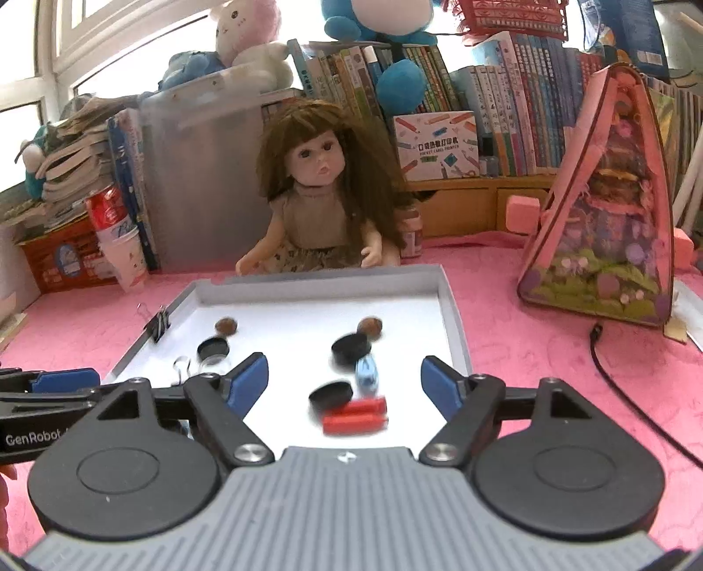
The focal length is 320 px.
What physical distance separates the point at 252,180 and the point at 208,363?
0.938 ft

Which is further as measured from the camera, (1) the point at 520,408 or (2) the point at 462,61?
(2) the point at 462,61

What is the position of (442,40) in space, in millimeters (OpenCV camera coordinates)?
(165, -414, 439)

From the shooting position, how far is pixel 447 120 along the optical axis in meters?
0.40

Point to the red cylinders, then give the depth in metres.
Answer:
(356, 419), 0.211 metres

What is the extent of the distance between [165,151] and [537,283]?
556mm

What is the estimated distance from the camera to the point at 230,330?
32.4cm

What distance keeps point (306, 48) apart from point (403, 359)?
0.46 m

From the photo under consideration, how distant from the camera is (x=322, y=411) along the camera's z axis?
0.23 meters

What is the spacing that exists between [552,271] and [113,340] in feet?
1.70

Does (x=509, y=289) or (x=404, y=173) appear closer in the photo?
(x=509, y=289)

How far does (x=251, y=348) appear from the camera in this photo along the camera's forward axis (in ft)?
1.00

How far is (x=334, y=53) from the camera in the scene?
1.377 ft

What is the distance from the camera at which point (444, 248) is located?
1.481 feet

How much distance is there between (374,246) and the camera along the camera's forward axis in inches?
14.40

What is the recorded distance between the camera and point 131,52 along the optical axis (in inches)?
20.52

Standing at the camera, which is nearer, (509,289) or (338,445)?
(338,445)

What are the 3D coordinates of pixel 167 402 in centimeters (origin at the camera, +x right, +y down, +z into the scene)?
(-4.9, 3.4, 7.6)
